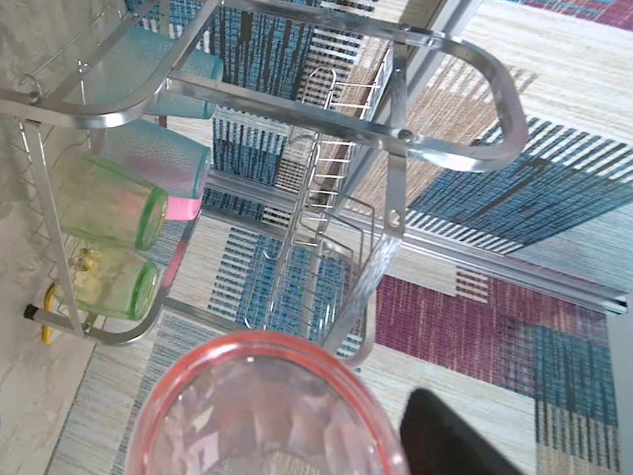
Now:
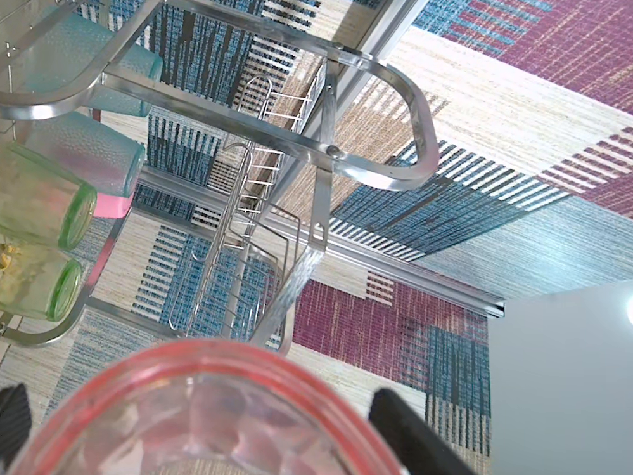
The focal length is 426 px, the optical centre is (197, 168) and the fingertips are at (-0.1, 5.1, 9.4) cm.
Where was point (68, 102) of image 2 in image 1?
[136, 109]
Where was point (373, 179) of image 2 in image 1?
[453, 161]
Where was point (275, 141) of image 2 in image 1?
[342, 130]
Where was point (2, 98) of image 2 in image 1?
[78, 110]
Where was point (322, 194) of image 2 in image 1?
[396, 179]
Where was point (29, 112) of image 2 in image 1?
[102, 121]
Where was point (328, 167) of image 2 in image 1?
[401, 151]
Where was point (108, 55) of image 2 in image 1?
[171, 61]
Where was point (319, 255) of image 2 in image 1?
[395, 243]
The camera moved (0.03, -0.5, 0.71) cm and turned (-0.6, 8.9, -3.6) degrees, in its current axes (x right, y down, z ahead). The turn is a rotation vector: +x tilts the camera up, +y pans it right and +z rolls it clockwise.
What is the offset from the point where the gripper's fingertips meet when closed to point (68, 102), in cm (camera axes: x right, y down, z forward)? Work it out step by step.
Same point in image 1: (136, 109)
Lens distortion: small
Corrected for the turn = (136, 109) rotated by (0.6, -8.9, 3.6) degrees = (70, 96)
Shift in y = 96 - 102 = -6 px, too small to triangulate
Depth: about 28.0 cm
Right of the camera: about -8.4 cm
Down from the camera: about -4.0 cm
Offset = (right, down, depth) - fingertips = (-8.4, -4.0, 28.0) - (-0.1, 5.1, 9.4) = (-8.3, -9.1, 18.6) cm
Would closing now pinch that exact spot? no
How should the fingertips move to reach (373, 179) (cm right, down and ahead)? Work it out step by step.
Same point in image 1: (453, 161)
Lens distortion: small
Corrected for the turn = (453, 161) rotated by (0.6, -8.9, 3.6) degrees = (370, 170)
Shift in y = 170 - 179 = -9 px, too small to triangulate
Depth: about 30.4 cm
Right of the camera = (x - centre x) * depth / focal length = (373 - 197) * 30.4 / 426 = 12.6 cm
Down from the camera = (y - centre y) * depth / focal length = (179 - 168) * 30.4 / 426 = 0.8 cm
Offset = (right, down, depth) - fingertips = (12.6, 0.8, 30.4) - (-0.1, 5.1, 9.4) = (12.7, -4.3, 21.0) cm
Would closing now pinch that exact spot? no
